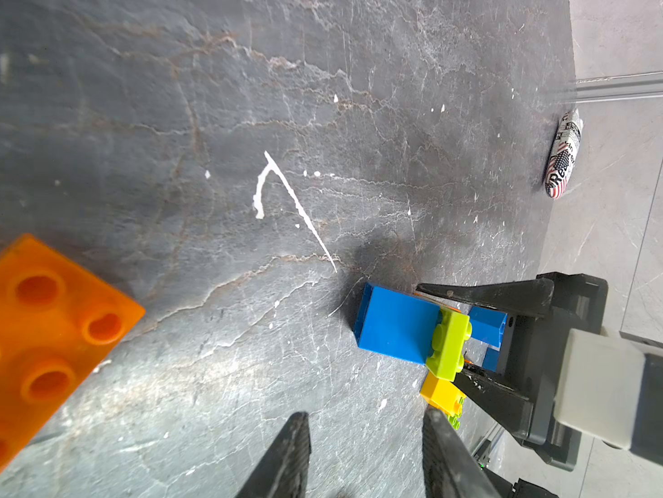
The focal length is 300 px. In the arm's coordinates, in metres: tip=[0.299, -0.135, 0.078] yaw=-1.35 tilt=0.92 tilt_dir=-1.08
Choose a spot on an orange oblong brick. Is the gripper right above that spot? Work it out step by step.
Orange oblong brick: at (33, 321)
Where the gripper would land: (251, 358)
Gap right in the picture ≈ -0.059 m
Gap up in the picture ≈ 0.041 m
Picture right, in the arm's axes = (cos(yaw), sin(yaw)) = (cos(-1.35), sin(-1.35)) = (0.219, -0.976)
Picture up, in the arm's axes = (-sin(yaw), cos(yaw)) = (0.976, 0.219)
Move = gap right × picture right + gap up × picture up = -0.059 × (0.219, -0.976) + 0.041 × (0.976, 0.219) = (0.027, 0.067) m
Target = tip + move = (0.299, -0.135) + (0.027, 0.067) = (0.326, -0.068) m
Length of the move = √(0.027² + 0.067²) = 0.072 m
Lined up (within 0.02 m)? 0.072 ≥ 0.02, so no
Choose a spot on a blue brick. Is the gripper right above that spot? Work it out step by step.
Blue brick: at (395, 323)
Where the gripper would land: (251, 358)
Gap right in the picture ≈ 0.068 m
Gap up in the picture ≈ -0.001 m
Picture right, in the arm's axes = (cos(yaw), sin(yaw)) = (cos(-1.35), sin(-1.35)) = (0.219, -0.976)
Picture up, in the arm's axes = (-sin(yaw), cos(yaw)) = (0.976, 0.219)
Move = gap right × picture right + gap up × picture up = 0.068 × (0.219, -0.976) + (-0.001) × (0.976, 0.219) = (0.014, -0.067) m
Target = tip + move = (0.299, -0.135) + (0.014, -0.067) = (0.313, -0.202) m
Length of the move = √(0.014² + (-0.067)²) = 0.068 m
Lined up (within 0.02 m)? 0.068 ≥ 0.02, so no
